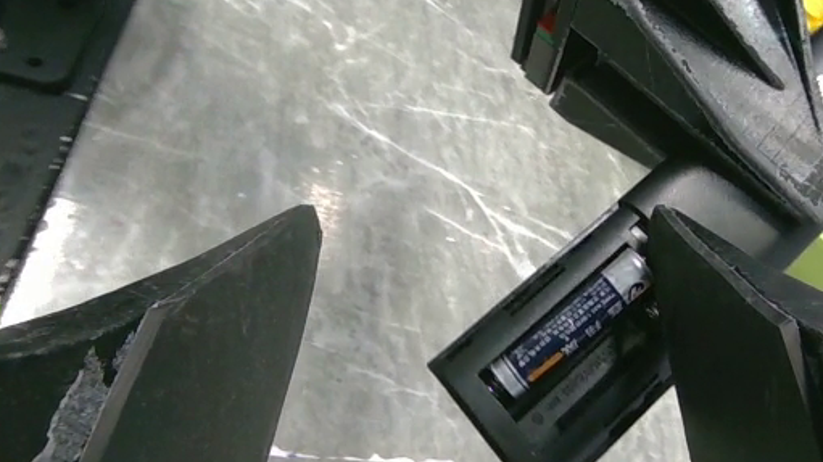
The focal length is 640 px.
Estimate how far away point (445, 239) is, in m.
0.39
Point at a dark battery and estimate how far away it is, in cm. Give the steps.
Location: (585, 314)
Edges: (501, 389), (645, 265)
Size in the image = √((645 - 501)² + (389 - 265)²) = 190 px
True size ≈ 4.3 cm
Distance = focal length × true size / size in the image = 640 × 4.3 / 190 = 14.5 cm
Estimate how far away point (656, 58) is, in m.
0.15
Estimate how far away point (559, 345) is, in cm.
14.1
